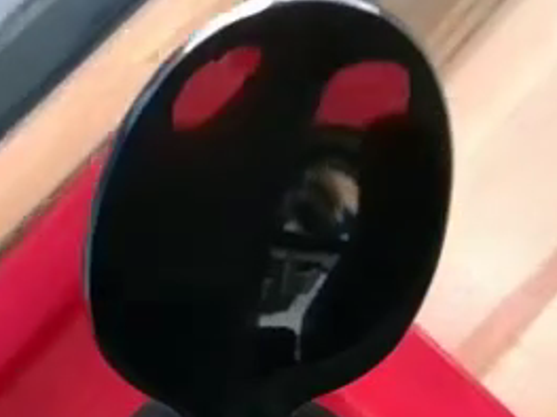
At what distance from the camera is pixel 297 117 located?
8.0cm

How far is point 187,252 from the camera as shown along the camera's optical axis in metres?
0.077

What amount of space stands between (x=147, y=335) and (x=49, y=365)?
0.353 ft

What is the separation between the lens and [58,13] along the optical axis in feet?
0.676

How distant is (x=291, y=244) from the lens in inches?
3.25

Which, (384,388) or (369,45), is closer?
(369,45)

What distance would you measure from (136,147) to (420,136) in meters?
0.034

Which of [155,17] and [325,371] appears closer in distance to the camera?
[325,371]

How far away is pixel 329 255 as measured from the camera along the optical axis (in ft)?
0.279

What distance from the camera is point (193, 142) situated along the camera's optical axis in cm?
7.5

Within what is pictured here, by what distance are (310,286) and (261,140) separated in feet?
0.063

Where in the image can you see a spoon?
(270, 193)

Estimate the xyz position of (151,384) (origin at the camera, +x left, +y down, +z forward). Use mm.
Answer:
(15, 20, 77)

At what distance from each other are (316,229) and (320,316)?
0.036 ft

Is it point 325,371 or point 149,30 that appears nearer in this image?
point 325,371

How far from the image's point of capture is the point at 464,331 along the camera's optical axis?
0.632 ft

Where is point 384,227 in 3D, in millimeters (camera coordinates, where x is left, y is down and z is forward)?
(-13, 3, 87)

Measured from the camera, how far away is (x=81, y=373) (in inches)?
6.77
